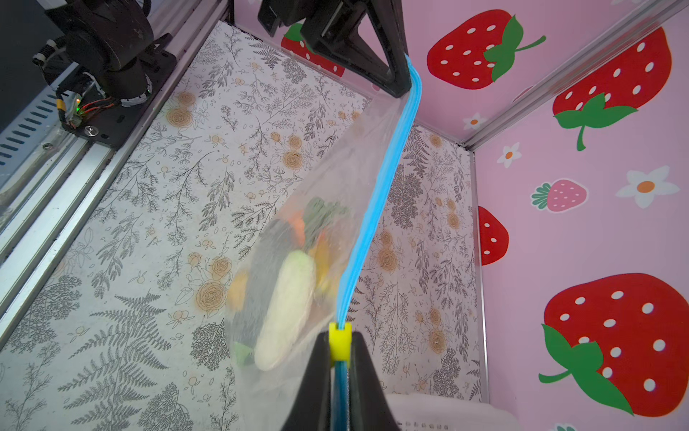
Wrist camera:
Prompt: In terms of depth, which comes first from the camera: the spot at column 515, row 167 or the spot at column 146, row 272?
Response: The spot at column 146, row 272

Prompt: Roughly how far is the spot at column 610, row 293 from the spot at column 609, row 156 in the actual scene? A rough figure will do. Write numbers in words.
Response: Twenty-three centimetres

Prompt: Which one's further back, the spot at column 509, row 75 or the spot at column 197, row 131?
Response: The spot at column 509, row 75

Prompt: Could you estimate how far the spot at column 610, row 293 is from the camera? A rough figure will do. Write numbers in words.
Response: Thirty-eight centimetres

